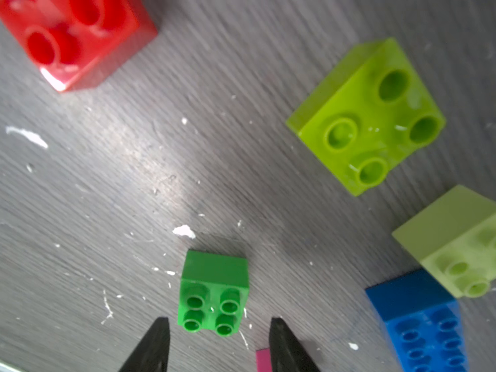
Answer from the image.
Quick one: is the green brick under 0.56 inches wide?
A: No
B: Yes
A
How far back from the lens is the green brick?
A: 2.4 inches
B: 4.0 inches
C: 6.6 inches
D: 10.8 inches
B
